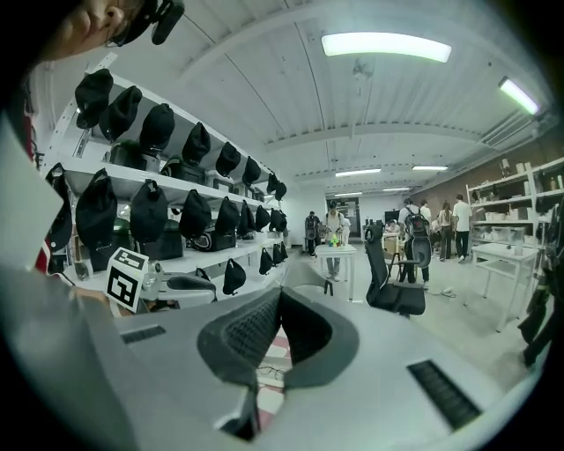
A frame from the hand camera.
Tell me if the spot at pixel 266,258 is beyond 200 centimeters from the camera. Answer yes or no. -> No.
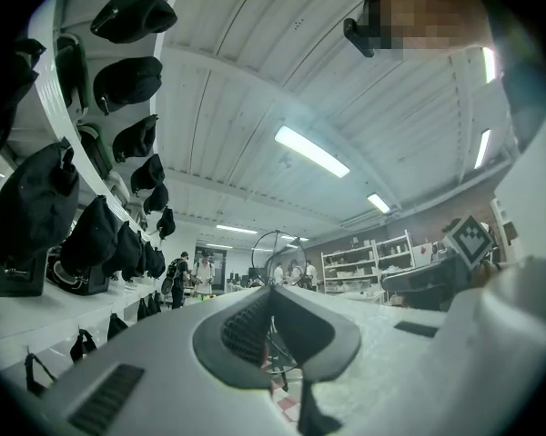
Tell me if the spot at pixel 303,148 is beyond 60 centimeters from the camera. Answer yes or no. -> Yes.
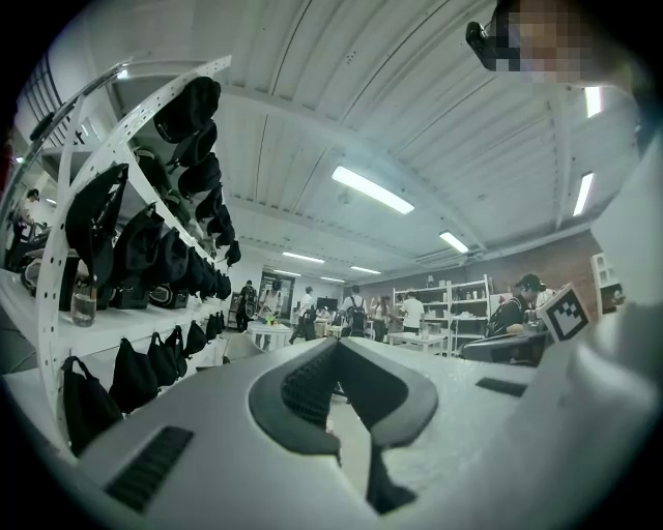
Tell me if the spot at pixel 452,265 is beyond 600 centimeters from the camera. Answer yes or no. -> No.
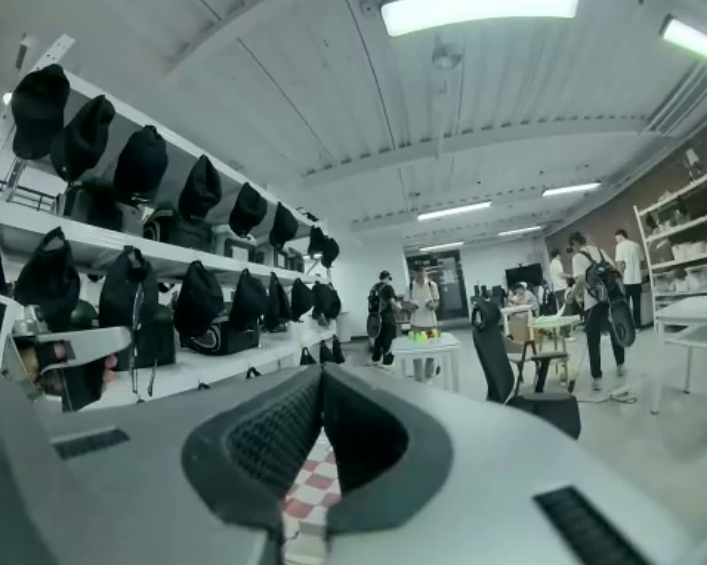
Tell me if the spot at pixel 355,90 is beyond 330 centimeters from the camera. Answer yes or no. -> No.
